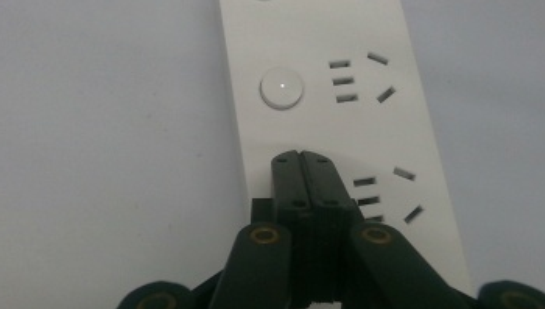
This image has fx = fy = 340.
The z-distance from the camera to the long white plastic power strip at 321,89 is 0.12 meters.
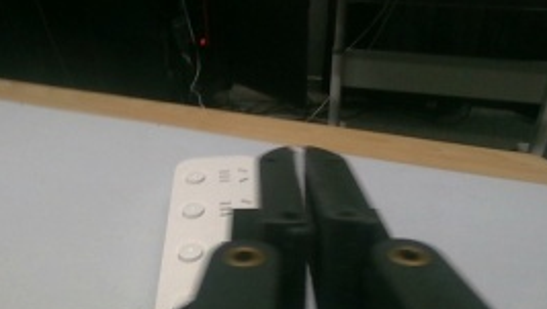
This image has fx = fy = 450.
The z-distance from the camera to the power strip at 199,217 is 0.30 meters.
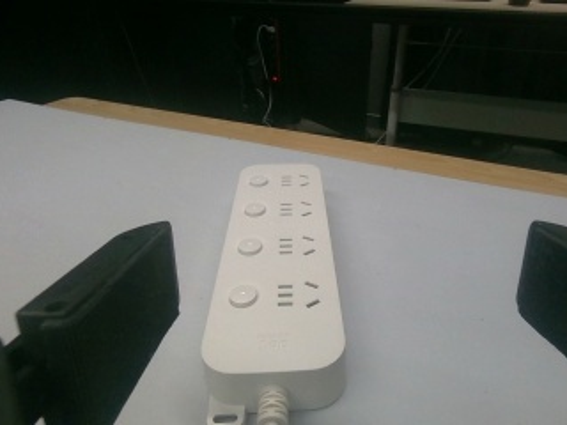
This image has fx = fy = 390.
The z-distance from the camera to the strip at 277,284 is 0.21 meters.
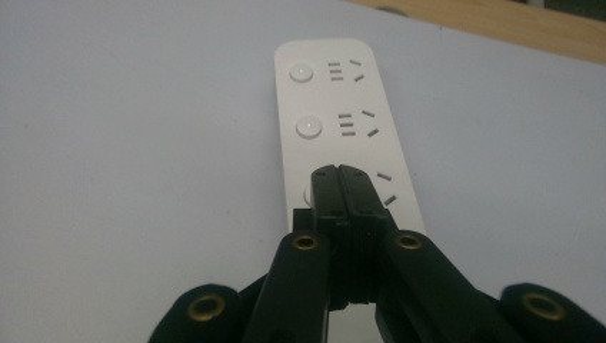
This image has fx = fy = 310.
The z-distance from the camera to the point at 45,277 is 0.17 meters.
